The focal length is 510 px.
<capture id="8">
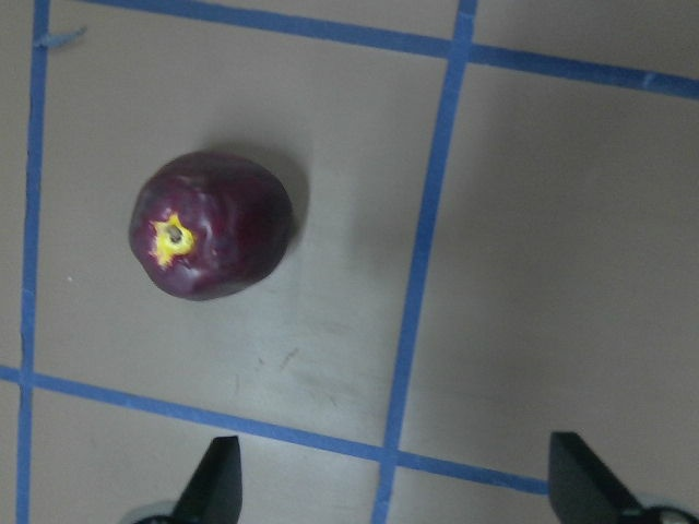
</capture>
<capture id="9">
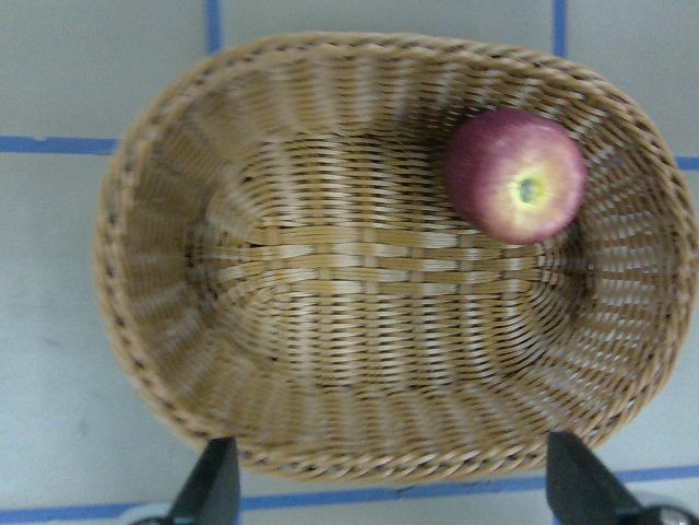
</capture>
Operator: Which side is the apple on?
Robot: right
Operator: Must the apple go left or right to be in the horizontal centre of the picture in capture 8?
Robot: right
